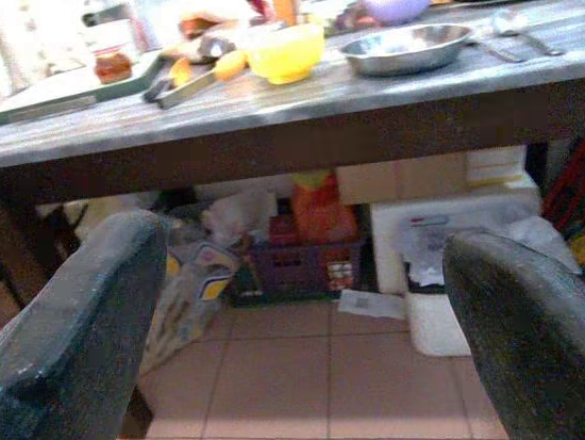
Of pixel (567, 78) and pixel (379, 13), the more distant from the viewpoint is pixel (379, 13).
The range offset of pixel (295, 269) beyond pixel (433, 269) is 29.6cm.
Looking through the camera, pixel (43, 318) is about 6.1cm away.
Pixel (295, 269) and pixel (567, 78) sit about 82.8cm from each other.
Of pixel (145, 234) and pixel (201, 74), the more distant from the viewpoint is pixel (201, 74).
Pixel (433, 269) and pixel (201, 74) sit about 58.1cm from each other.
